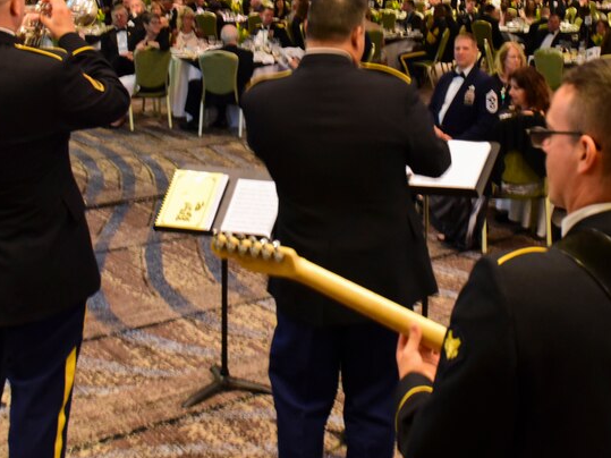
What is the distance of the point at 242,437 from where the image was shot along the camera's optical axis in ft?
11.0

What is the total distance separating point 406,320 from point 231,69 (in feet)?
23.9

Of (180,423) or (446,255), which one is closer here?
(180,423)

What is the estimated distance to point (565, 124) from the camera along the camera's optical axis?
125 cm

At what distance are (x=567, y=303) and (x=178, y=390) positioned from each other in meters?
2.69

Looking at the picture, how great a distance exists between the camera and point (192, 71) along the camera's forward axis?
9179 mm

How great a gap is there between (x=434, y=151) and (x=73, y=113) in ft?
2.80

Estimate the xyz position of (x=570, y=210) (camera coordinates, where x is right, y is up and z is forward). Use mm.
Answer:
(344, 24, 1257)

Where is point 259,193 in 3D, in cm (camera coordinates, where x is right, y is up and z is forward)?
(-15, 12, 315)

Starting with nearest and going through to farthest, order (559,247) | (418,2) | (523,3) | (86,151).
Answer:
(559,247) → (86,151) → (418,2) → (523,3)

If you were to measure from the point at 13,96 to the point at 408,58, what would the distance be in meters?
9.56

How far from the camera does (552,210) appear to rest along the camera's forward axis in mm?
5414

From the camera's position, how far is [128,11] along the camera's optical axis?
11021mm

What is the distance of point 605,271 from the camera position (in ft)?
3.78

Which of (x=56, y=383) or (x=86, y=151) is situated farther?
(x=86, y=151)

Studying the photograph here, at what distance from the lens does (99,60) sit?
2439 mm

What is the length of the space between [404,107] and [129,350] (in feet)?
6.90

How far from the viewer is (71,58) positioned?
2.34 m

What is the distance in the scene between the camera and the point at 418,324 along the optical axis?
59.7 inches

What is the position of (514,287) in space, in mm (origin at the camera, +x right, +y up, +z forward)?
(248, -69, 1152)

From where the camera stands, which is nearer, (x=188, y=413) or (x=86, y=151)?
(x=188, y=413)

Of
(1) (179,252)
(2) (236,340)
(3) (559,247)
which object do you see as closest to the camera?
(3) (559,247)

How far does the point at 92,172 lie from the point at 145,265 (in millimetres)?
2306
